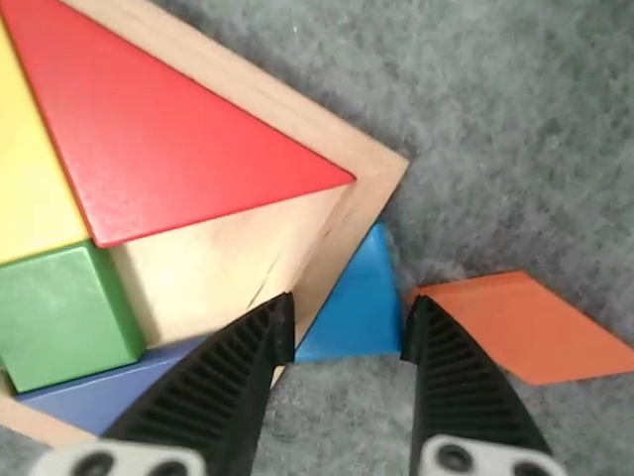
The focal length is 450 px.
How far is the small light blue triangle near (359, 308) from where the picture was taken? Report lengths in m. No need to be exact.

Its depth is about 0.12 meters.

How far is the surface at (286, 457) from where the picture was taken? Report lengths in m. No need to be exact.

Its depth is about 0.14 meters.

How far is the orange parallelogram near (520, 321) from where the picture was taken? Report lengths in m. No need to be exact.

Its depth is about 0.12 meters.

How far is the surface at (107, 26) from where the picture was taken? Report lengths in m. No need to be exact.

Its depth is about 0.10 meters.

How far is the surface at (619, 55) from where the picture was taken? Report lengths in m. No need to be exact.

Its depth is about 0.12 meters.

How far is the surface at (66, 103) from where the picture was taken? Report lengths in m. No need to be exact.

Its depth is about 0.11 meters.

